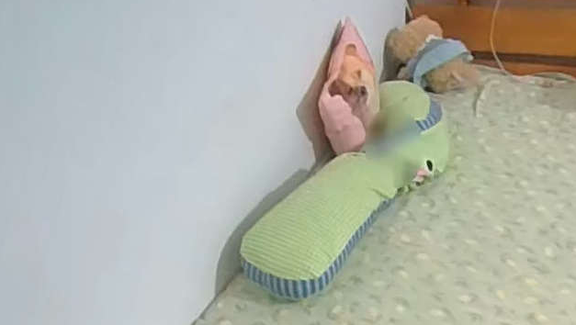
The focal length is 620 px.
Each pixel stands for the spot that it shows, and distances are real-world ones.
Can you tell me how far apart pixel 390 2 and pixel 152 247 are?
1.182 m

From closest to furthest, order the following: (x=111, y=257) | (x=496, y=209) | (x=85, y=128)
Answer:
(x=85, y=128)
(x=111, y=257)
(x=496, y=209)

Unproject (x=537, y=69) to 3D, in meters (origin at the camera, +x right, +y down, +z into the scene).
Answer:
(0.739, -0.276, 1.845)

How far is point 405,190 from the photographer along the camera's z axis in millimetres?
1414

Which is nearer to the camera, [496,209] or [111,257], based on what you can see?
[111,257]

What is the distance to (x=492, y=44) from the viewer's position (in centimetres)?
185.9

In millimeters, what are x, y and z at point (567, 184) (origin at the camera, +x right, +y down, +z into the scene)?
(630, 49, 1407)

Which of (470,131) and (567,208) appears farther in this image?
(470,131)

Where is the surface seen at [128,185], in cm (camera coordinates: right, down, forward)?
(-24.7, 3.6, 96.2)

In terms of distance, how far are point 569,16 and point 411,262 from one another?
98.5 centimetres

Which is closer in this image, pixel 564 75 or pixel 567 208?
pixel 567 208

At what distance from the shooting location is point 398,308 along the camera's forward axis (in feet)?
3.717

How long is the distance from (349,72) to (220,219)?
493 millimetres

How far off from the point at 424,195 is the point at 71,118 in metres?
0.874

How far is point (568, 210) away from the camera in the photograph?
133.6 centimetres

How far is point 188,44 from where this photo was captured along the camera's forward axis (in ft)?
3.647

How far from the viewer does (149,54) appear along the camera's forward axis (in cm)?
101.5

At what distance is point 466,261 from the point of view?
122.9cm

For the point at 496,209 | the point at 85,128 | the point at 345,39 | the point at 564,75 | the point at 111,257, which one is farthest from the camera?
the point at 564,75

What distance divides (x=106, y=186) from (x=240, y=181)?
1.350ft

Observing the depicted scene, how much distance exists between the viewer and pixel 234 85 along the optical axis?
124.1cm

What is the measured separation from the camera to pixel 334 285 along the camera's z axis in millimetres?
1199

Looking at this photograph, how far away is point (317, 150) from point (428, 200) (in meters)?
0.300
